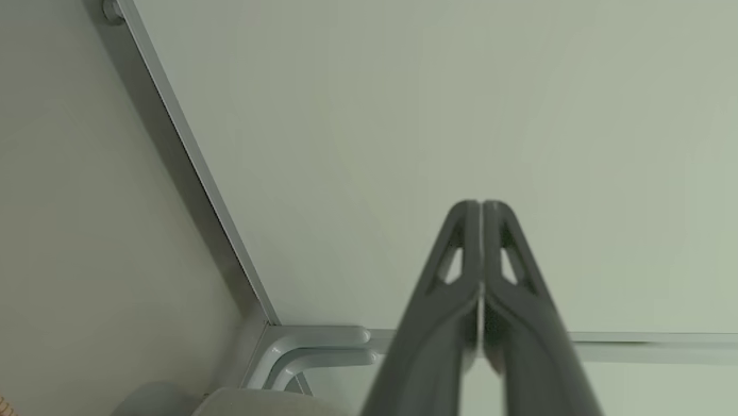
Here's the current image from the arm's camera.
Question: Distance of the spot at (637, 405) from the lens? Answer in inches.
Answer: roughly 33.1 inches

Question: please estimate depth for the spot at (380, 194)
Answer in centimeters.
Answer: roughly 71.4 centimeters

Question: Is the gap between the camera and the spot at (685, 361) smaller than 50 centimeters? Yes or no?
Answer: no

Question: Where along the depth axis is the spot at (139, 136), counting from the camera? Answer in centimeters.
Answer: roughly 74.8 centimeters

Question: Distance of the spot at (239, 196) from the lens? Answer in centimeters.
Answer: roughly 77.2 centimeters

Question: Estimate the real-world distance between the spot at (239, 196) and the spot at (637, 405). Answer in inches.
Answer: roughly 29.2 inches

